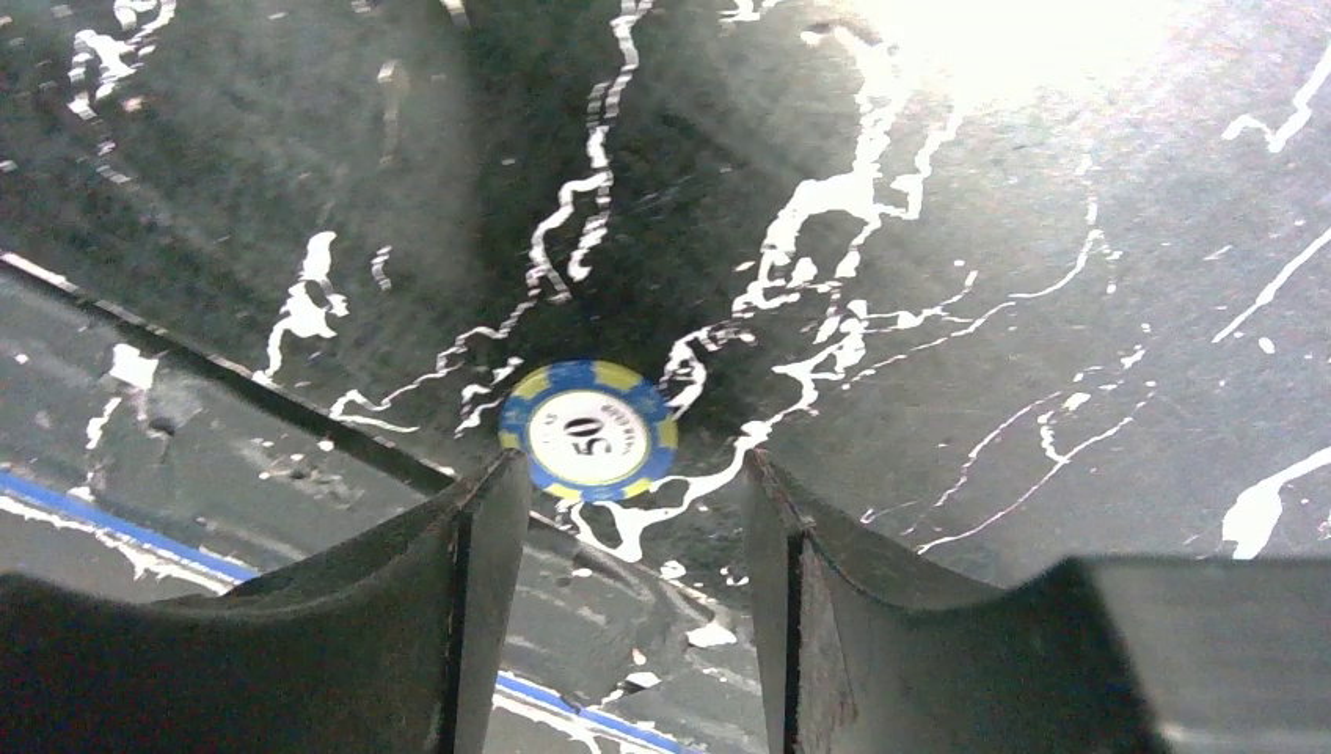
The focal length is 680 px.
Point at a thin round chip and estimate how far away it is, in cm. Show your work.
Location: (584, 417)
Endpoints: (501, 431), (675, 431)
Span in the image = 675 - 501 = 174 px
Real span ~ 4.0 cm
Distance from the camera = focal length * real span / span in the image = 680 * 4.0 / 174 = 15.6 cm
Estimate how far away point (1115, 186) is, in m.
0.12
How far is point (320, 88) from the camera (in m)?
0.12
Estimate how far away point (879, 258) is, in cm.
13.0
